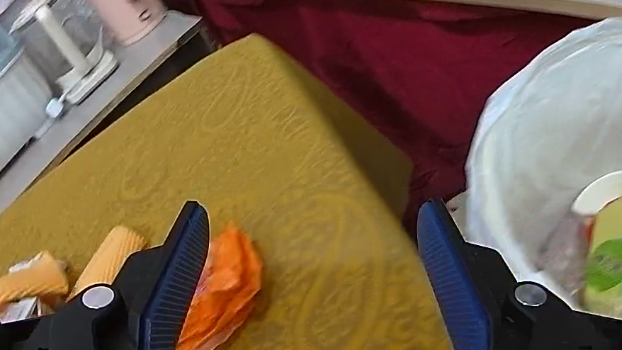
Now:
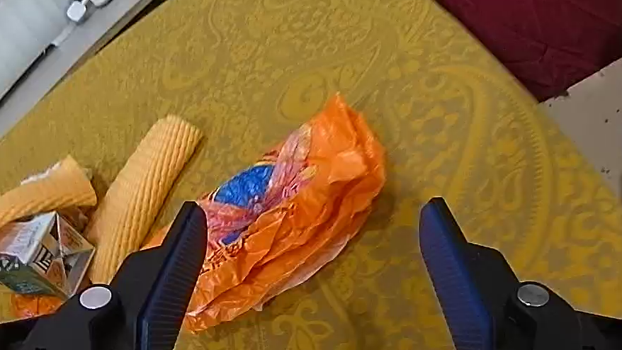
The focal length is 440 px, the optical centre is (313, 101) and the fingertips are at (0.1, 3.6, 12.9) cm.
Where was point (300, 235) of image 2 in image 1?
[203, 323]
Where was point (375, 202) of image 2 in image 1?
[254, 303]
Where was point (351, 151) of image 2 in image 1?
[232, 269]
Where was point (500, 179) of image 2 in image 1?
[344, 289]
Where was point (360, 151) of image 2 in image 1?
[241, 268]
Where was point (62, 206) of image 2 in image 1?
[42, 293]
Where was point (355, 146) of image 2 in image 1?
[240, 262]
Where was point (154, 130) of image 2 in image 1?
[112, 233]
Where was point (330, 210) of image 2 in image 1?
[220, 309]
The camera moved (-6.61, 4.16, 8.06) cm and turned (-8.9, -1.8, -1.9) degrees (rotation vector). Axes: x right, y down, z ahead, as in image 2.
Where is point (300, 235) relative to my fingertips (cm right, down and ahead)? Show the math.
Same point in image 1: (203, 323)
Lens distortion: too large to triangulate
Depth ≈ 20.9 cm
Right of the camera ≈ -0.7 cm
Down from the camera ≈ 6.6 cm
Offset = (right, down, depth) − fingertips = (-0.7, 6.6, 20.9) − (0.1, 3.6, 12.9) = (-0.8, 3.0, 8.0) cm
Is that point where the fingertips would close? no
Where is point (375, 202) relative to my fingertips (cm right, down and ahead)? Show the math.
Same point in image 1: (254, 303)
Lens distortion: large, but it has little effect on this depth
With the camera's turn undone = (254, 303) rotated by (8.9, 1.8, 1.9) degrees = (266, 223)
Disparity in x = 266 − 375 = -109 px
Pixels from centre = 266 − 313 = -47 px
Depth = (focal length × move right − pixels from centre × move ahead) ÷ disparity = (440 × (-6.61) − (-47) × 8.06) ÷ (-109) = (-2908.4 − (-378.82)) ÷ (-109) = -2529.58 ÷ (-109) = 23.2 cm
Right of the camera ≈ 3.4 cm
Down from the camera ≈ 5.5 cm
Offset = (right, down, depth) − fingertips = (3.4, 5.5, 23.2) − (0.1, 3.6, 12.9) = (3.3, 1.9, 10.3) cm
Is that point where the fingertips would close? no
